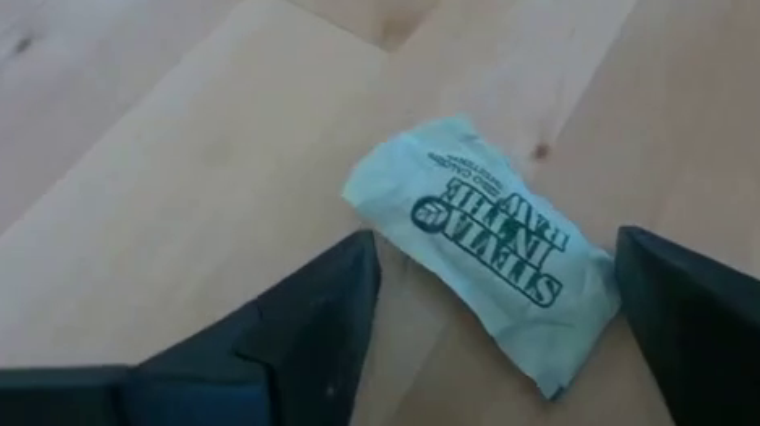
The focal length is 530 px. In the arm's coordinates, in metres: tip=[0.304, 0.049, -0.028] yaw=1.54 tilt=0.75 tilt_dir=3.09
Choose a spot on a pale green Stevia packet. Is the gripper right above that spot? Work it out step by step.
Pale green Stevia packet: pixel (436, 190)
Going straight down, the gripper lands at: (492, 246)
Offset right in the image ≈ -0.012 m
Offset up in the image ≈ 0.006 m
Image right, in the arm's axes = (cos(yaw), sin(yaw)) = (cos(1.54), sin(1.54)) = (0.031, 1.000)
Image up, in the arm's axes = (-sin(yaw), cos(yaw)) = (-1.000, 0.031)
Move = offset right × image right + offset up × image up = -0.012 × (0.031, 1.000) + 0.006 × (-1.000, 0.031) = (-0.006, -0.012) m
Target = tip + move = (0.304, 0.049) + (-0.006, -0.012) = (0.298, 0.037) m
Length of the move = √((-0.006)² + (-0.012)²) = 0.013 m
Lined up (within 0.02 m)? 0.013 < 0.02, so yes
